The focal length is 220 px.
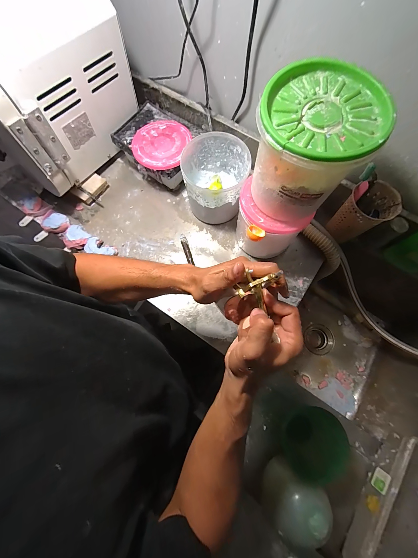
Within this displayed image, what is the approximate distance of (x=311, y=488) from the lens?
383 millimetres

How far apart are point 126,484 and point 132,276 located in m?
0.25

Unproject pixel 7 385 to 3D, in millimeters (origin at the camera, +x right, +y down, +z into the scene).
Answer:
(-154, 81, 165)

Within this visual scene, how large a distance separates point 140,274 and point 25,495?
0.809 feet

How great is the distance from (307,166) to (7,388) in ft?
1.25

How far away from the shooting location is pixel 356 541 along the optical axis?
1.311 feet

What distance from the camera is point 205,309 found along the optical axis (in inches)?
21.58

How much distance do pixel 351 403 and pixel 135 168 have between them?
104.1 cm

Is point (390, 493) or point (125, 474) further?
point (390, 493)

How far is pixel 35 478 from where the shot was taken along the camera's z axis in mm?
153

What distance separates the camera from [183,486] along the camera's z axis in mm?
302

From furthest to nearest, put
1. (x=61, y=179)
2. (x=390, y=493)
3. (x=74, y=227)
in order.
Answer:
(x=74, y=227) → (x=61, y=179) → (x=390, y=493)

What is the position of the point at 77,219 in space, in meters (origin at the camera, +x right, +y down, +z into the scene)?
(-0.375, -0.171, 0.617)

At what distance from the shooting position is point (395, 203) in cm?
46.4

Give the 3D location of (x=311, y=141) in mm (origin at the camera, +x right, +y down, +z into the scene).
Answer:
(137, -183, 288)

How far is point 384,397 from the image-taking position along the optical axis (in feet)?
2.19

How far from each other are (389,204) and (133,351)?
0.60m

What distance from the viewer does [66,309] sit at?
0.834 ft

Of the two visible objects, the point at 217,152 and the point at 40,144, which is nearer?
the point at 40,144

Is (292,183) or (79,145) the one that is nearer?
(292,183)

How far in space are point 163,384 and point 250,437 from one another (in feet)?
0.82

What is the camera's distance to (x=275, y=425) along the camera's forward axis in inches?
18.45

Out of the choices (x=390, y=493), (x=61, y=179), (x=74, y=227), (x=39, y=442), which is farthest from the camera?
(x=74, y=227)
